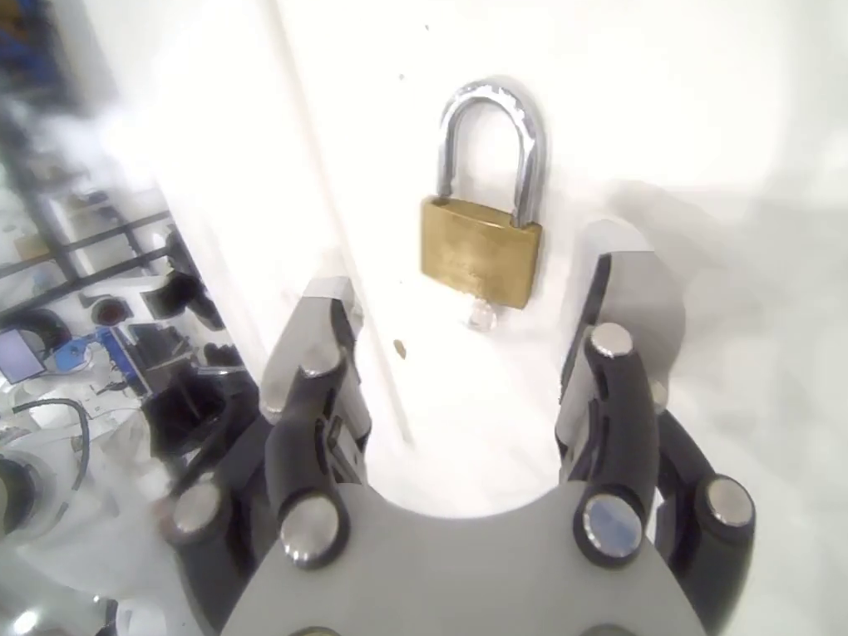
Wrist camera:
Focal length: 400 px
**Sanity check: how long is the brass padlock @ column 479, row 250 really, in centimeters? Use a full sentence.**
The true length of the brass padlock @ column 479, row 250, not its pixel size, is 7.3 cm.

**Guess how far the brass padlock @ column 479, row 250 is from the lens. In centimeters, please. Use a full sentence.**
The depth of the brass padlock @ column 479, row 250 is 14.1 cm.

